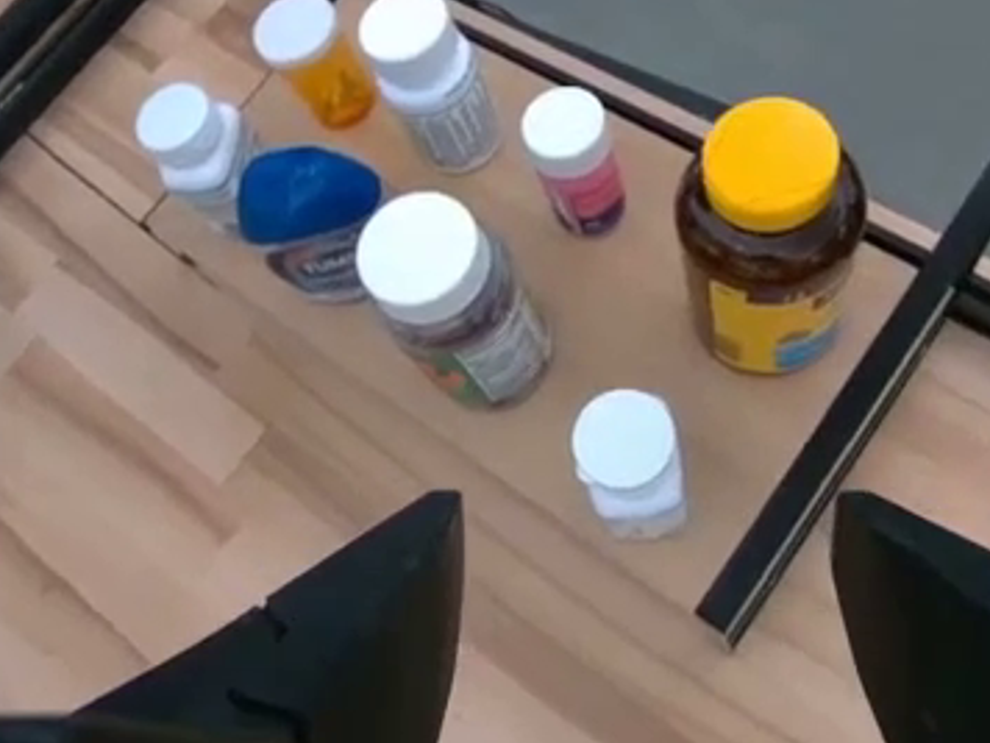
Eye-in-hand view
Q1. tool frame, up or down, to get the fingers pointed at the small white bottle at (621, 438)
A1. down

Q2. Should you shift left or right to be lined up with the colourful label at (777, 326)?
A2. right

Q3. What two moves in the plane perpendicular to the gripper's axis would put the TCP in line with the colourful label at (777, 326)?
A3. right: 7.2 centimeters / down: 5.8 centimeters

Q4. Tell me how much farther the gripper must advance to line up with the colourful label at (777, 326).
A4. 25.7 centimeters

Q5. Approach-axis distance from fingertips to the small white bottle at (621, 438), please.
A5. 21.6 centimeters

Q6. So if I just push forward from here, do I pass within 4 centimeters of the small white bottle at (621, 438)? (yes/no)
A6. no

